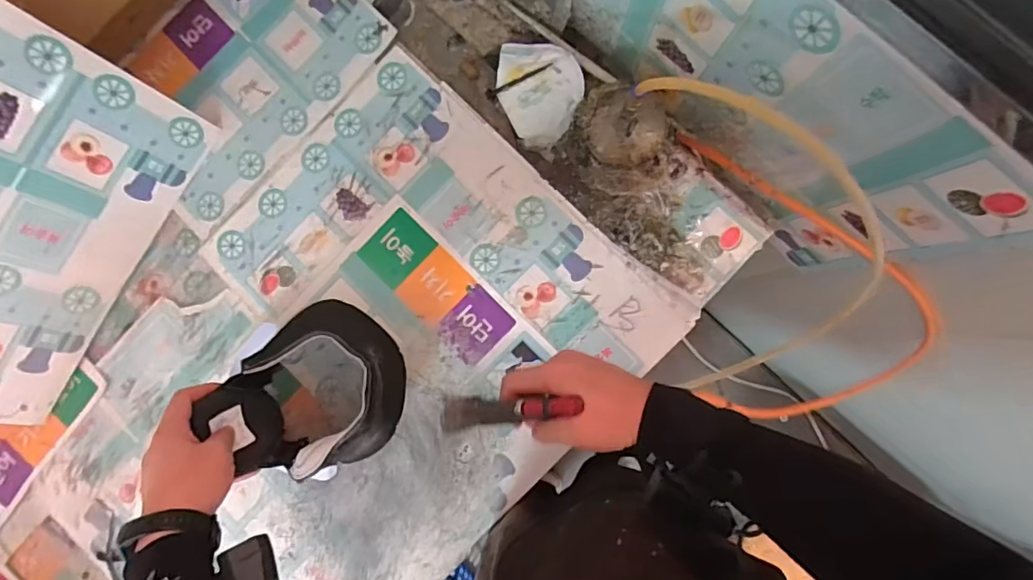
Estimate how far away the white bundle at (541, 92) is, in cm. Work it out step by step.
Opposite edges: (540, 43), (540, 147)
Actual size ≈ 13.1 cm
Size in pixels = 147 - 43 = 104 px
Focal length ≈ 520 px
Depth = focal length · actual size / size in pixels = 520 · 13.1 / 104 = 65.5 cm
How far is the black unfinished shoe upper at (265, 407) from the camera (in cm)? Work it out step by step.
Opposite edges: (234, 475), (394, 340)
Actual size ≈ 22.3 cm
Size in pixels = √((394 - 234)² + (475 - 340)²) = 209 px
Depth = focal length · actual size / size in pixels = 520 · 22.3 / 209 = 55.5 cm
